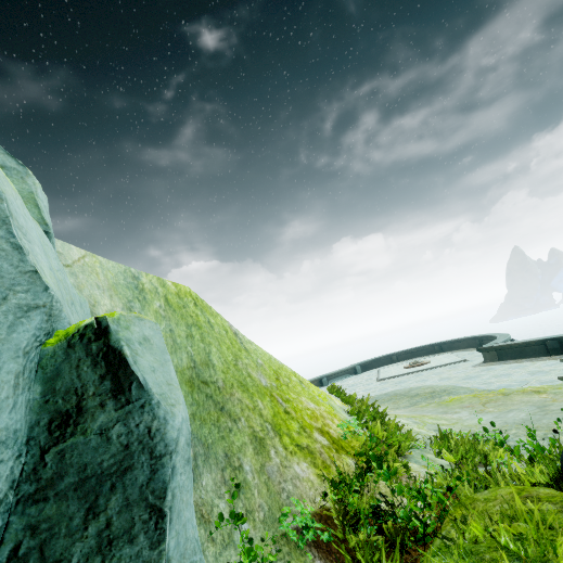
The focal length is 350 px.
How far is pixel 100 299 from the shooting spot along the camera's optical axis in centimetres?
506

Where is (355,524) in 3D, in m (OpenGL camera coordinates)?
(0.83, -2.76, -3.86)

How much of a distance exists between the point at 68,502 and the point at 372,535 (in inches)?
115

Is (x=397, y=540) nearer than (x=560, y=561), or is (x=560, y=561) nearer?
(x=560, y=561)

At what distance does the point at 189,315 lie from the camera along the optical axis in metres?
5.77

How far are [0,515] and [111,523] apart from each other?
71 centimetres

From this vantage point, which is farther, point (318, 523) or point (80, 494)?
point (318, 523)

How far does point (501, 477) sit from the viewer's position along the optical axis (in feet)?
14.0

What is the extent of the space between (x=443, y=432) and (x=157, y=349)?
6.92 meters

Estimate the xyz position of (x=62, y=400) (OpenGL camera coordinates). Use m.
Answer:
(-1.75, -0.96, -2.73)

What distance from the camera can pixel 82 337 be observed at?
2.98 m

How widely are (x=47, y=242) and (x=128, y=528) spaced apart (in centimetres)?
311

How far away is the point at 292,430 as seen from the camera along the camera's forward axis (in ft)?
16.4

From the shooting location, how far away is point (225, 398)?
4.88m

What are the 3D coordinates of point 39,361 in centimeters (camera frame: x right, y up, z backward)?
(-200, -67, -282)

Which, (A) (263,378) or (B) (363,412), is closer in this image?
(A) (263,378)

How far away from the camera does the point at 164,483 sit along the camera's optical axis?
268 cm

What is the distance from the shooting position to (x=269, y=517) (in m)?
3.81

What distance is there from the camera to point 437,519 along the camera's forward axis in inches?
161

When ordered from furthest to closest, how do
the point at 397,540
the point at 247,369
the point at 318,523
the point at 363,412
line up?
the point at 363,412, the point at 247,369, the point at 318,523, the point at 397,540

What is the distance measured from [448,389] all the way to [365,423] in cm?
892

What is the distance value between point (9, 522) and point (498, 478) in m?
4.68

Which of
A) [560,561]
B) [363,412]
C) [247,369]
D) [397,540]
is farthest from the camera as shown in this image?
[363,412]
